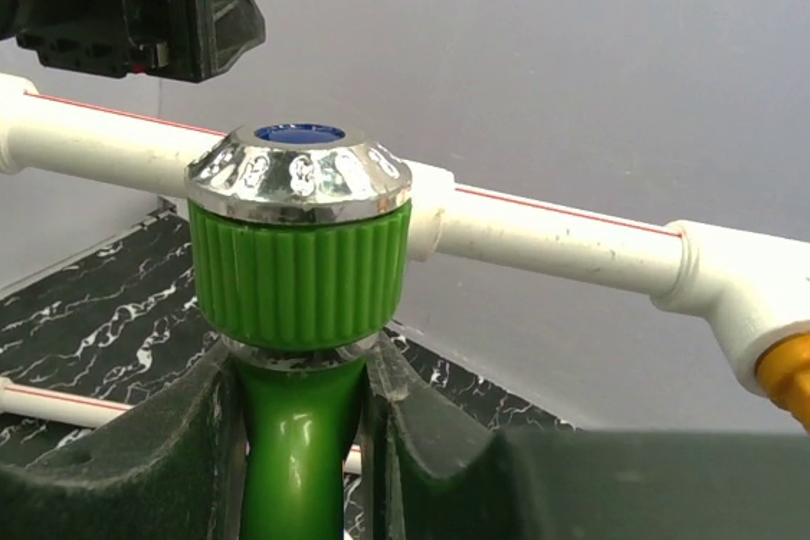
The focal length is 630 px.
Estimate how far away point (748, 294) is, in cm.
20.1
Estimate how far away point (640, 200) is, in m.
0.581
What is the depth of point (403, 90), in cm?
65.2
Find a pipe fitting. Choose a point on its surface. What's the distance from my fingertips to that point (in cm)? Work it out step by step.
Where the fingertips would meet: pixel (304, 343), depth ~ 14.9 cm
Pipe fitting: pixel (766, 285), depth ~ 20.0 cm
Forward = object depth - fingertip depth = 20.0 - 14.9 = 5.1 cm
Right of the fingertips ~ 14.6 cm
Down from the fingertips ~ -1.2 cm
Total distance = sqrt(forward**2 + right**2 + down**2) = sqrt(5.1**2 + 14.6**2 + (-1.2)**2) = 15.5 cm
